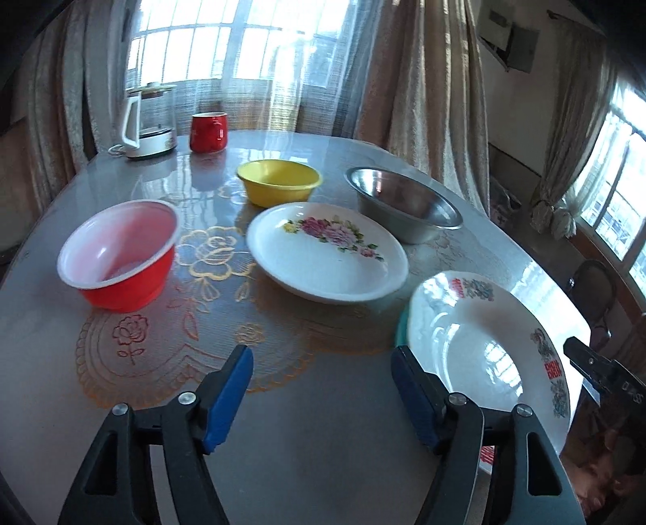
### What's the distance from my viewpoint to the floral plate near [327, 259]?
About 25.2 cm from the camera.

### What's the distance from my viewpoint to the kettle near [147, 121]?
About 62.7 cm from the camera.

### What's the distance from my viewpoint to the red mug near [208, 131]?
About 40.9 cm from the camera.

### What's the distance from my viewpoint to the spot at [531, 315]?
About 19.5 cm from the camera.

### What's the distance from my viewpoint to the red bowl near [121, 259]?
About 18.7 cm from the camera.

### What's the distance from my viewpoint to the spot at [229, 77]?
About 70.7 cm from the camera.

